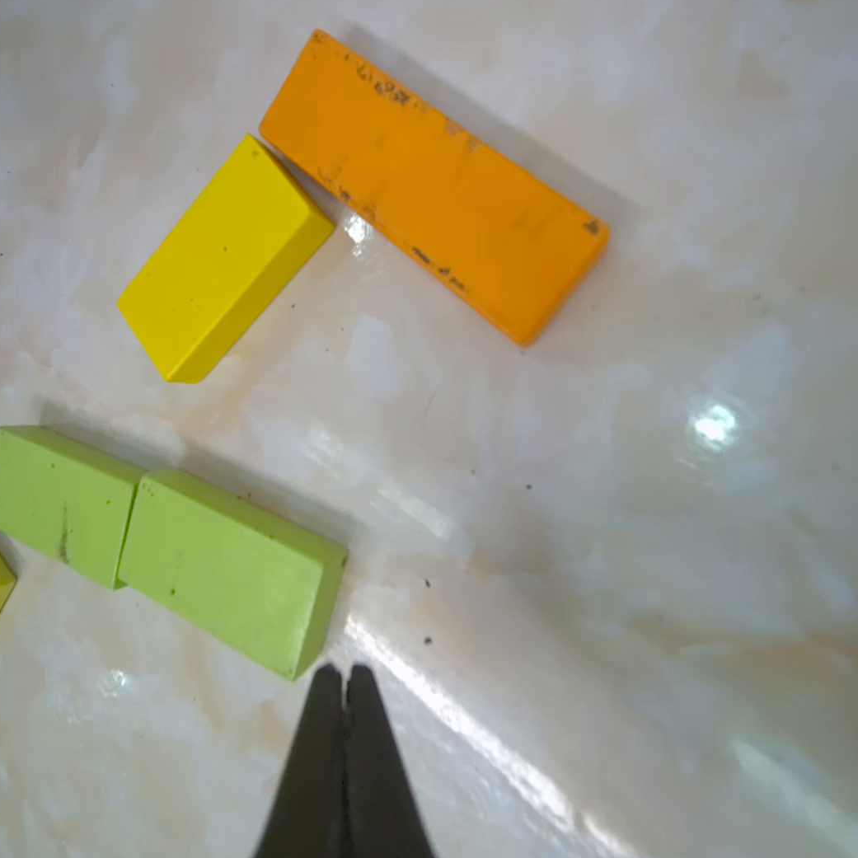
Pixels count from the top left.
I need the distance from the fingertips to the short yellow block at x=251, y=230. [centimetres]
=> 10.6 centimeters
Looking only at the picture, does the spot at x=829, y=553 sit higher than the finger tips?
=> yes
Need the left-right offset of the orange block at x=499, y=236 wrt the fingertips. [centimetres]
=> 3.0 centimeters to the right
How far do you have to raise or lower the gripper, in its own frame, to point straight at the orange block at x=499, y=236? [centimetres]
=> 6.3 centimeters up
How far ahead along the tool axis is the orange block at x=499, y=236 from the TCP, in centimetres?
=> 6.0 centimeters
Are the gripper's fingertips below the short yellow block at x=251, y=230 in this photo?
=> yes
